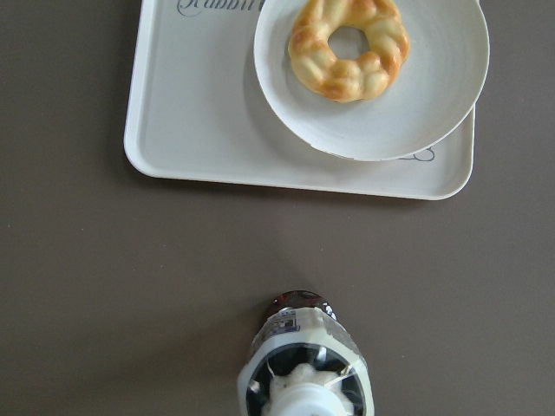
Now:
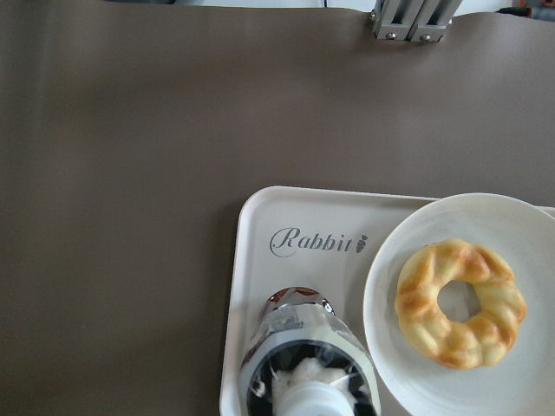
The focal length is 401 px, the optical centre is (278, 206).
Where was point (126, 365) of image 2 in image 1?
[43, 115]
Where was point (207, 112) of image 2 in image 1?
out of view
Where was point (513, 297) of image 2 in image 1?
[395, 28]
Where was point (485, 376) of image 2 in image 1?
[373, 116]
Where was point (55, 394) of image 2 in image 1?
out of view
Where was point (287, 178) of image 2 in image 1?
out of view
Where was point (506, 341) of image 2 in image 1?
[387, 70]
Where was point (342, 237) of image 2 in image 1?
out of view
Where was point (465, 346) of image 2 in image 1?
[347, 72]
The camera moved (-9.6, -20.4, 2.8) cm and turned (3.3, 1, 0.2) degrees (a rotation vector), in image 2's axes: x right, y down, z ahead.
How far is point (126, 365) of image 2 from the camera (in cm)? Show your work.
Same point in image 1: (43, 115)
Lens distortion: small
With the camera's turn undone = (43, 115) rotated by (-3.3, -1, -0.2) degrees = (36, 139)
Shift in y = 139 - 365 = -226 px
Pixels from centre = 139 - 206 = -67 px
Depth = (focal length * move down - pixels from centre * move ahead) / shift = (401 * (-20.4) - (-67) * 2.8) / (-226) = (-8180.4 - (-187.6)) / (-226) = -7992.8 / (-226) = 35.4 cm
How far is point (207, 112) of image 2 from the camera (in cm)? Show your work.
Same point in image 1: out of view, so can't triangulate
Depth by eye: about 38.8 cm
